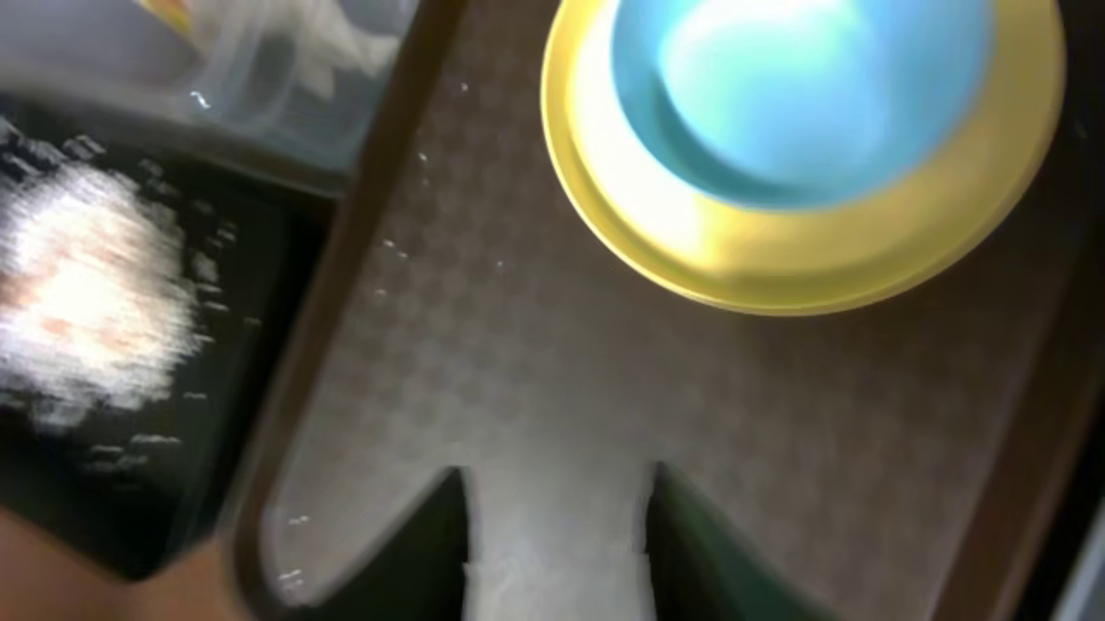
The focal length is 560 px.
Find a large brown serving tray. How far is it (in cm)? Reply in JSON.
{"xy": [779, 397], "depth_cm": 22.5}
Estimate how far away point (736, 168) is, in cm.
23.2
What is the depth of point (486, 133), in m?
0.262
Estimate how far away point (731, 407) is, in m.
0.229
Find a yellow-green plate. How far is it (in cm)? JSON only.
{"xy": [693, 259], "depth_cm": 22.9}
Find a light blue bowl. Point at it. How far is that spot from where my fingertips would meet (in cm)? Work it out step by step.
Where the fingertips would meet: pixel (546, 513), depth ~ 9.5 cm
Light blue bowl: pixel (812, 87), depth ~ 22.7 cm
Forward = object depth - fingertip depth = 22.7 - 9.5 = 13.2 cm
Right of the fingertips ~ 10.8 cm
Down from the fingertips ~ -12.5 cm
Total distance = sqrt(forward**2 + right**2 + down**2) = sqrt(13.2**2 + 10.8**2 + (-12.5)**2) = 21.1 cm
